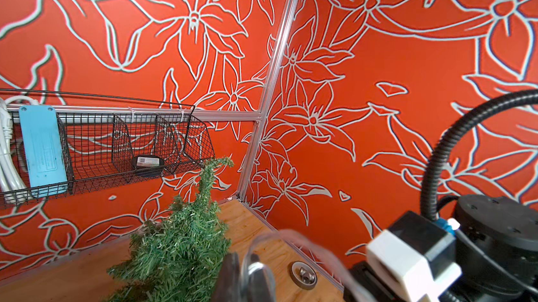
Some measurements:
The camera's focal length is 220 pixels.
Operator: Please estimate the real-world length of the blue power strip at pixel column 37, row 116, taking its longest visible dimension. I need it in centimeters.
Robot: 15.7cm
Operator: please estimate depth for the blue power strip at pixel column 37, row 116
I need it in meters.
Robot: 0.397m
